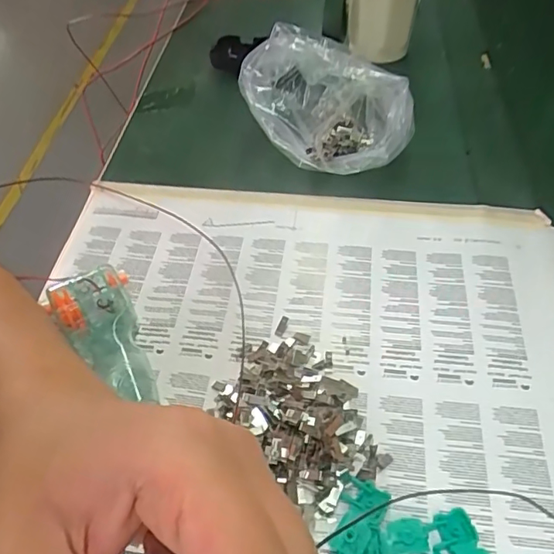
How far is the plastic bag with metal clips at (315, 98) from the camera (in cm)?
49.0
